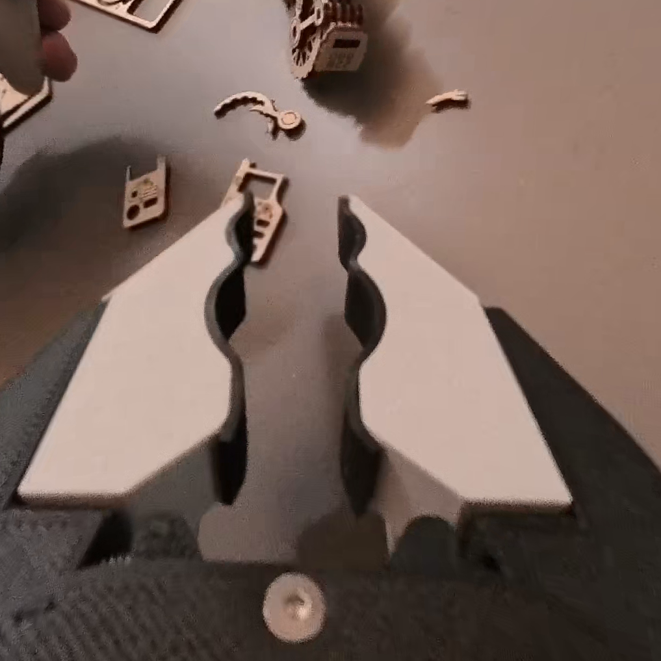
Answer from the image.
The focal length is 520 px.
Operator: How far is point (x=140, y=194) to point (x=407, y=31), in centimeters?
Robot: 12.6 centimeters.
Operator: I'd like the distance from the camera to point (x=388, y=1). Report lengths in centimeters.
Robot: 18.7 centimeters.
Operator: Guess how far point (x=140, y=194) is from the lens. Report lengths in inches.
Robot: 8.3 inches.
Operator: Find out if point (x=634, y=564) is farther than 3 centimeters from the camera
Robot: Yes.
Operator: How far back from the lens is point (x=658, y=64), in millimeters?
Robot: 144 millimeters.
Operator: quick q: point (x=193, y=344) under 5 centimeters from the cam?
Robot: No.
